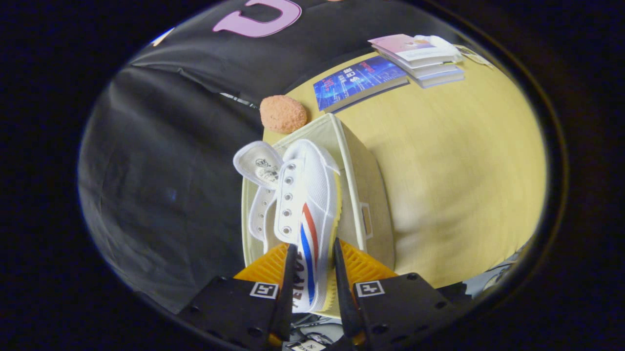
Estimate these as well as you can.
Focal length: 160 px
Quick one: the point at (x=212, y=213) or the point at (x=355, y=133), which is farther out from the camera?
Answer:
The point at (x=212, y=213).
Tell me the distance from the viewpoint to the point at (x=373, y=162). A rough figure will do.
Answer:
26 centimeters.
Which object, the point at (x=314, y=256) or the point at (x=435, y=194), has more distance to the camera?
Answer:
The point at (x=435, y=194).
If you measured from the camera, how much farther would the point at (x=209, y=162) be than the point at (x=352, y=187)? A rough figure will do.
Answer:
37 centimeters.
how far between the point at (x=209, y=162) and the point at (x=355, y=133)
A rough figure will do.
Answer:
52 centimeters.
